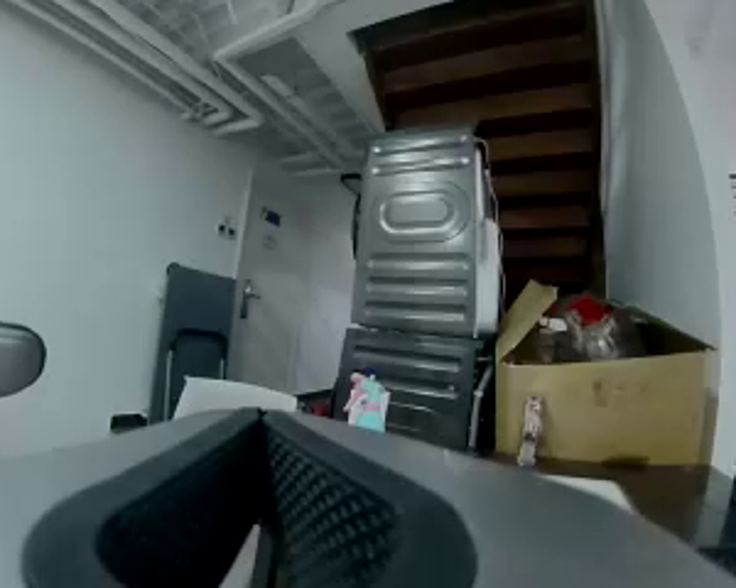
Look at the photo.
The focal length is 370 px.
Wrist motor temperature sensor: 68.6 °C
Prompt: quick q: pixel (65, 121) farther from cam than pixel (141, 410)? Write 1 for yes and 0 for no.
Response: 0

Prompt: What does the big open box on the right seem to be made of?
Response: Brown cardboard

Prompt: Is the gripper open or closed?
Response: It looks closed

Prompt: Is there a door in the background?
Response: Yes, there is a door in the background.

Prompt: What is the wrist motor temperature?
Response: The wrist motor temperature is 68.6 °C.

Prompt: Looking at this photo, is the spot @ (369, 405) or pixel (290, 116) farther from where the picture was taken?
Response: pixel (290, 116)

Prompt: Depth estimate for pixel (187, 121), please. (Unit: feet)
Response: 7.3

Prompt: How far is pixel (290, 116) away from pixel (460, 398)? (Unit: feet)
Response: 6.7

